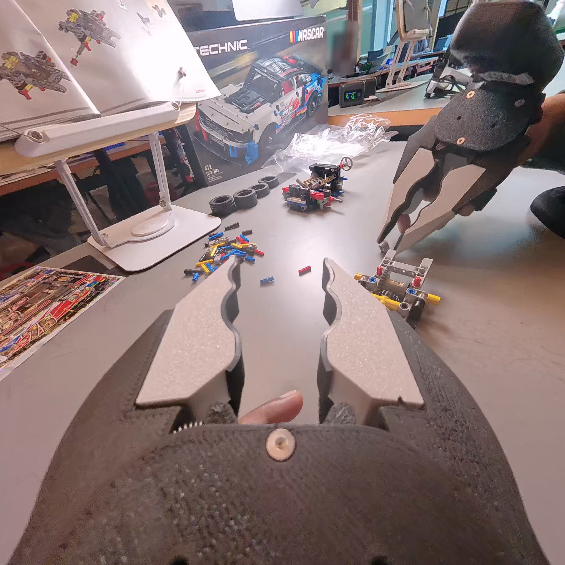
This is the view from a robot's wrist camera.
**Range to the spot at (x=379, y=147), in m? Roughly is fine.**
0.60

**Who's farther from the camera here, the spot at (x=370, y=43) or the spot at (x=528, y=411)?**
spot at (x=370, y=43)

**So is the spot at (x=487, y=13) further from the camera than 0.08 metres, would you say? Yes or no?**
Yes.

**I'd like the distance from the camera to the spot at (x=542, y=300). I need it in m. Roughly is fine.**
0.20

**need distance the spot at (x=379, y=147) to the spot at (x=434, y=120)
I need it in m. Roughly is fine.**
0.41

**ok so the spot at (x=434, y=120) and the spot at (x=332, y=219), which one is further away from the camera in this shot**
spot at (x=332, y=219)

